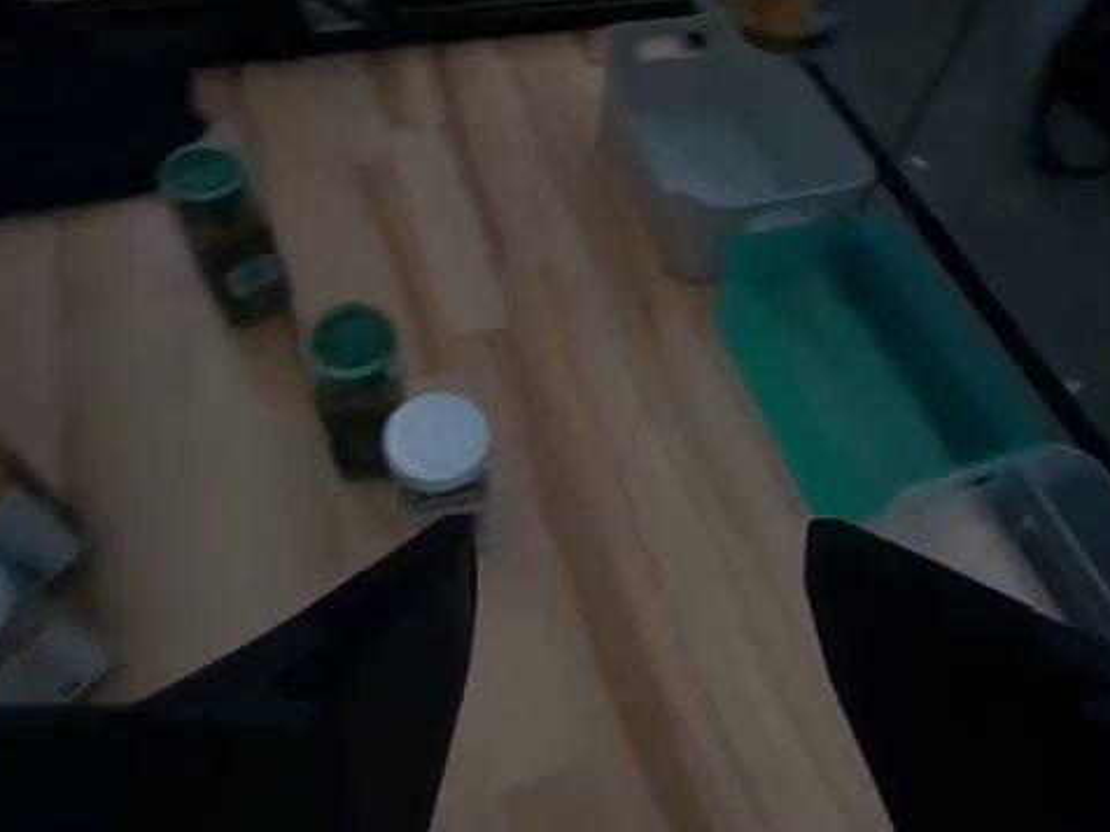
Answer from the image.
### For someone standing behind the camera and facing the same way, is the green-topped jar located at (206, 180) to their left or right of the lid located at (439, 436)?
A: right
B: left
B

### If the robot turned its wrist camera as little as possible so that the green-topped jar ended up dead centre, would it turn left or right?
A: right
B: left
B

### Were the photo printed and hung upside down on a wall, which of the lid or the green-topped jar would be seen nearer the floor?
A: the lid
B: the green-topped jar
B

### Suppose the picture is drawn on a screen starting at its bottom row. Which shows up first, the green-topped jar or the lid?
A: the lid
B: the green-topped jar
A

